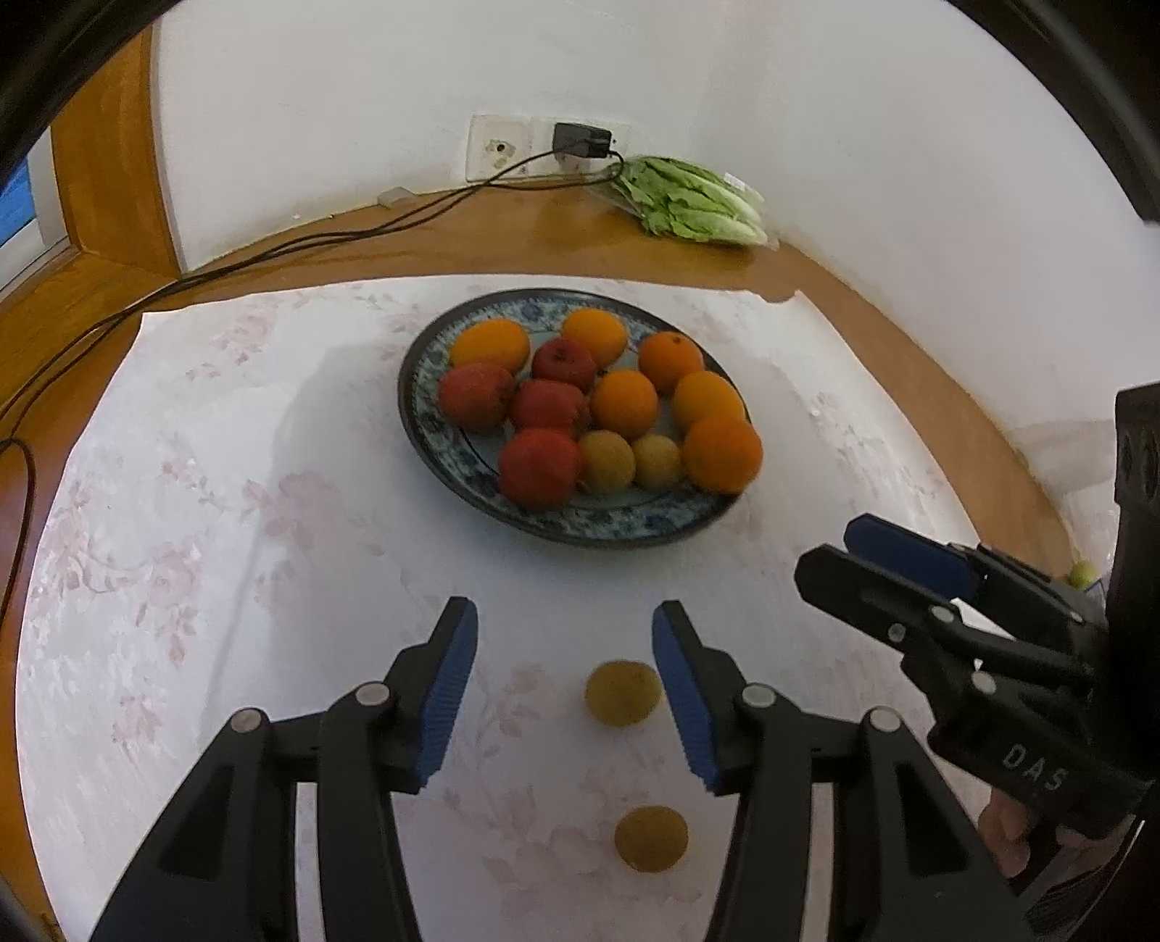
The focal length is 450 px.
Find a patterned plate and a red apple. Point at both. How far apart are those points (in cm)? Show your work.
Patterned plate: pixel (630, 518), depth ≈ 18.2 cm
Red apple: pixel (562, 361), depth ≈ 19.7 cm
Difference in the image plane ≈ 7.6 cm
Depth difference = 19.7 - 18.2 = 1.5 cm
Straight-line distance = √(difference in the image plane² + depth difference²) = √(7.6² + 1.5²) = 7.7 cm
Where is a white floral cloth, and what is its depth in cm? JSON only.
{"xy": [247, 538], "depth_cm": 14.9}
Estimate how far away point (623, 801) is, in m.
0.125
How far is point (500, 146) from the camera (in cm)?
40.5
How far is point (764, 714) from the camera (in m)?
0.069
